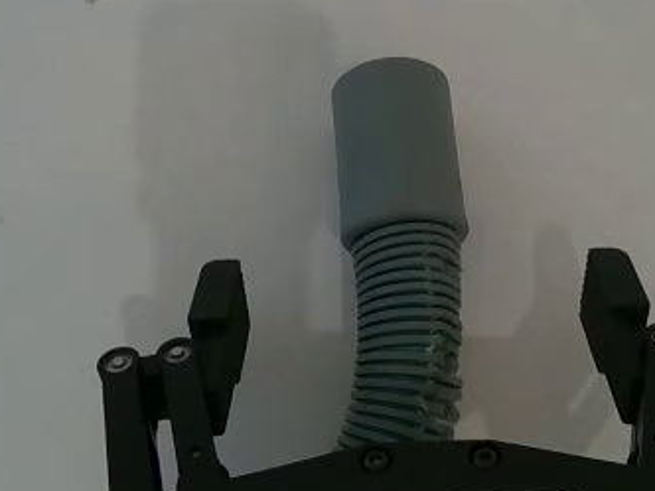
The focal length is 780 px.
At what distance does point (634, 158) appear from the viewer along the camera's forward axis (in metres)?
0.199

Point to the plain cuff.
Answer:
(397,148)

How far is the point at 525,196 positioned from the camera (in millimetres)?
198

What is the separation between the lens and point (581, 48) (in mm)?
205

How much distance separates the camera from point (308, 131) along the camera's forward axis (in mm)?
203

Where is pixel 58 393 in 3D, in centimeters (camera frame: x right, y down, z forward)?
(-6.3, 3.5, 19.0)

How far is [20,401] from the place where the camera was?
18.9cm

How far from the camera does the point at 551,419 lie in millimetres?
186

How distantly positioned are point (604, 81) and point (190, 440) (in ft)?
0.461

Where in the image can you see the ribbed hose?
(403, 320)

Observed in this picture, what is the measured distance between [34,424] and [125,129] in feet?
0.247

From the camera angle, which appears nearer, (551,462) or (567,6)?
(551,462)

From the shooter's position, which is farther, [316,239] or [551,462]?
[316,239]

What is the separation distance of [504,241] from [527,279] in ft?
0.037

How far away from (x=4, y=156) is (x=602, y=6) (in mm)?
166

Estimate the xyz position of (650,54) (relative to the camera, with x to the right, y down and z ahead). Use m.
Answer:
(0.088, -0.052, 0.205)

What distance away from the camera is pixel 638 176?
0.198 m

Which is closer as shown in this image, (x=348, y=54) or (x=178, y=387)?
(x=178, y=387)

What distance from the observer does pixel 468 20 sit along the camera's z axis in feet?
0.683
